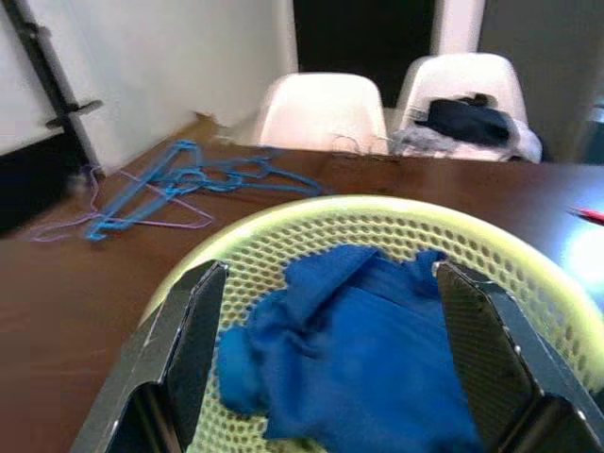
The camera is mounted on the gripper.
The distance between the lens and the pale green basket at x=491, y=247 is 12.4 inches.
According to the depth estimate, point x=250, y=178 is 27.0 inches from the camera.
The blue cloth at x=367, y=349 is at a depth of 10.7 inches.
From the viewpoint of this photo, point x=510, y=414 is 2.9 inches away.
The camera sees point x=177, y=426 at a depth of 2.9 inches.
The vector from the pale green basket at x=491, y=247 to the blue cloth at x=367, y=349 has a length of 5.3 inches.
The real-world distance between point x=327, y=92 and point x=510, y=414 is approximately 35.1 inches.
